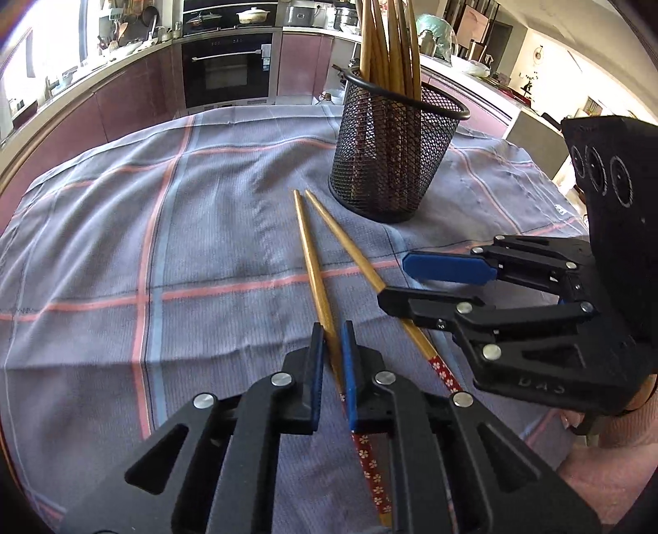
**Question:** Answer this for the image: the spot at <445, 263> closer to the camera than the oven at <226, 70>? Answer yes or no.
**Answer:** yes

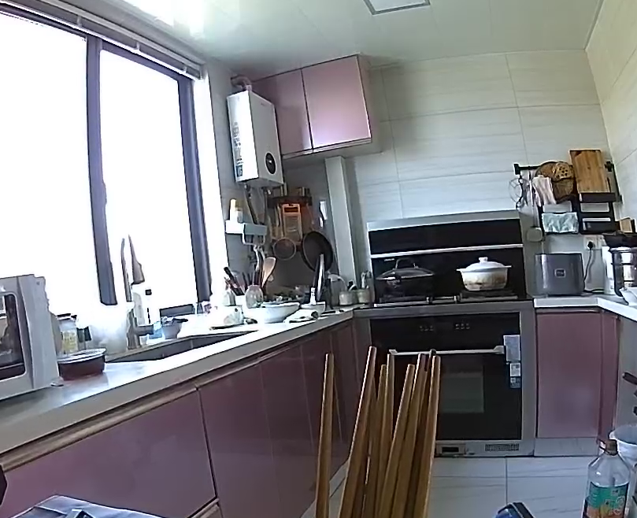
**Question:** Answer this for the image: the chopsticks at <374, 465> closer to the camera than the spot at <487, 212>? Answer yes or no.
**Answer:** yes

